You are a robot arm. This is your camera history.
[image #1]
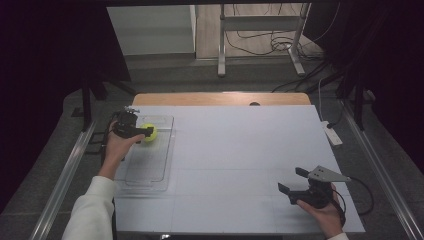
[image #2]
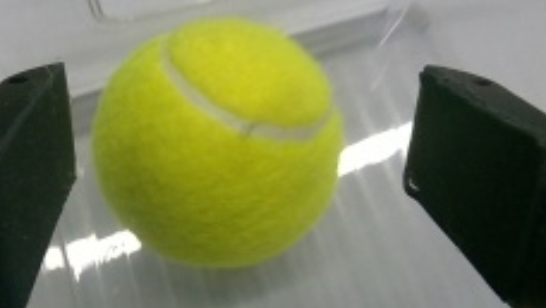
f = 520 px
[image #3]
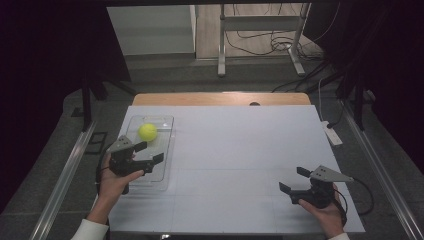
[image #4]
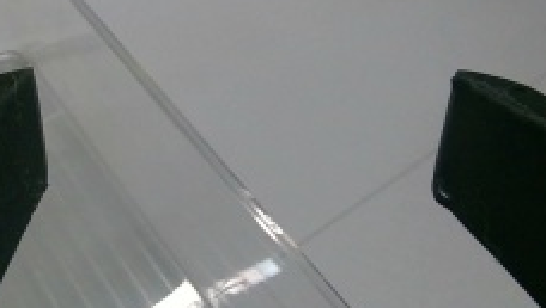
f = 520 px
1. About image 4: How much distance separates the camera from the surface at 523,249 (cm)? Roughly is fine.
approx. 9cm
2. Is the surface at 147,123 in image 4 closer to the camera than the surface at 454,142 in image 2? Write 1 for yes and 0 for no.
0
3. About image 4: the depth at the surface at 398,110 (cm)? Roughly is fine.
approx. 32cm
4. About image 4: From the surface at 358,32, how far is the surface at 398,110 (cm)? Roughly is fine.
approx. 7cm
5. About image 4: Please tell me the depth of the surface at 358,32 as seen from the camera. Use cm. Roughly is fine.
approx. 36cm
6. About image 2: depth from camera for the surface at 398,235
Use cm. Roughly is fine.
approx. 17cm
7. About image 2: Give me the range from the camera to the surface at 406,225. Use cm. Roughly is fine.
approx. 17cm
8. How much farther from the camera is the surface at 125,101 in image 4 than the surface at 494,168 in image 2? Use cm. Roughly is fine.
17cm
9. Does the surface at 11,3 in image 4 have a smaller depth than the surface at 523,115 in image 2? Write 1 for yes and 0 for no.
0
